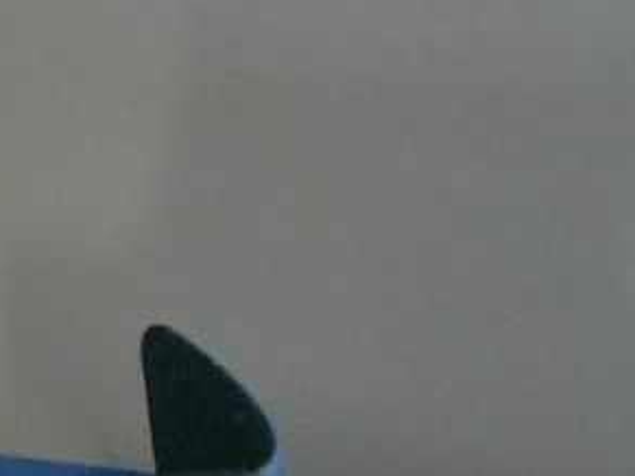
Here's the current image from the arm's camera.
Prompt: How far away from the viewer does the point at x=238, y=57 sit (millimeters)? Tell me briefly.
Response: The point at x=238, y=57 lies at roughly 187 millimeters from the camera.

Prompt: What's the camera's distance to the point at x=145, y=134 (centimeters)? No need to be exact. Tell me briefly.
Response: The point at x=145, y=134 has a depth from the camera of 19 centimeters.

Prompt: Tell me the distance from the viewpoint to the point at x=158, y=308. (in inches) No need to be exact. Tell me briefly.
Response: From the viewpoint of this photo, the point at x=158, y=308 is 8 inches away.

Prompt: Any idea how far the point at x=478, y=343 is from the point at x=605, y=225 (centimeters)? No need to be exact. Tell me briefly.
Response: The estimated distance from the point at x=605, y=225 to the point at x=478, y=343 is 3 centimeters.

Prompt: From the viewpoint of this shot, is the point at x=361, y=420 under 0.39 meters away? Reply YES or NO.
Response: YES

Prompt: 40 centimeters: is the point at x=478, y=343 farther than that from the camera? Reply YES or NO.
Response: NO

